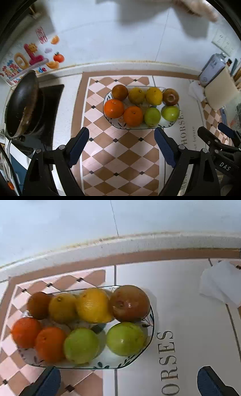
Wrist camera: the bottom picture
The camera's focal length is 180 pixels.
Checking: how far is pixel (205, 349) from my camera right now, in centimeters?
26.9 cm

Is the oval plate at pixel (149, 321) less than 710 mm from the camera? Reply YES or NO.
YES

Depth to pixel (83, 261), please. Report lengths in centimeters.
43.7 cm

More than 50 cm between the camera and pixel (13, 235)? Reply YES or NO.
NO

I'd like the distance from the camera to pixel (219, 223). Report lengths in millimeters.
347 mm

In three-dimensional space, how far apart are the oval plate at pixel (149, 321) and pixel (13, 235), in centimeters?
38.0 cm

